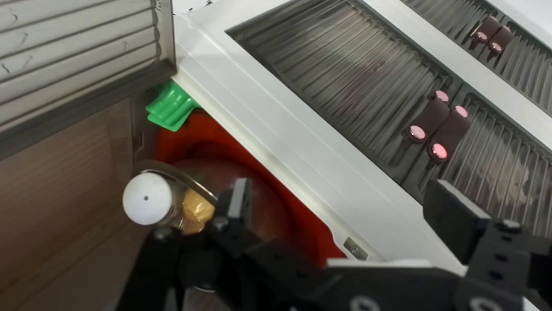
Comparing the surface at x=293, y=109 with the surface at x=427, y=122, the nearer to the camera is the surface at x=293, y=109.
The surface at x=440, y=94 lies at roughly 332 millimetres from the camera.
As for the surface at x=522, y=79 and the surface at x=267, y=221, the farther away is the surface at x=522, y=79.
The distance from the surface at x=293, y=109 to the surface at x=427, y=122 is 134 millimetres.
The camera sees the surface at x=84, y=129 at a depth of 285 millimetres.
